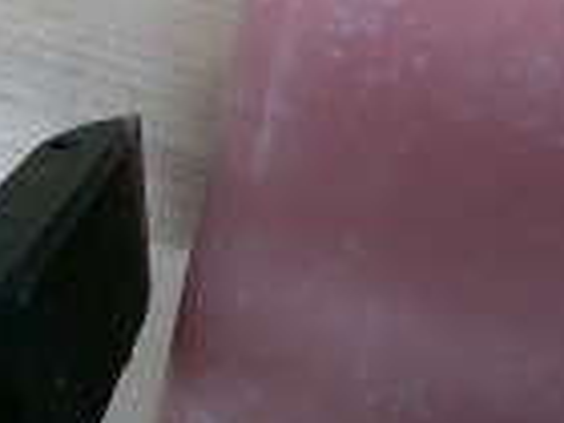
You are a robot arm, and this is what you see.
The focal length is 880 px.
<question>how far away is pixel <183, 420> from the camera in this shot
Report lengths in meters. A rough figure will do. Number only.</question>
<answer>0.08</answer>
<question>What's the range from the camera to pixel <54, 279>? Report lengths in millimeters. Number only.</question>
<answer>69</answer>
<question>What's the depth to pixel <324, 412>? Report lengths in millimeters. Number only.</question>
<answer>89</answer>
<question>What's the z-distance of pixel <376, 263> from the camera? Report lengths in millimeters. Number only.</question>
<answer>84</answer>
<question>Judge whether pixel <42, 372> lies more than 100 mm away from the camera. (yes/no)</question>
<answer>No</answer>
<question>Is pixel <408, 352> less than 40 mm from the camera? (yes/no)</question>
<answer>No</answer>
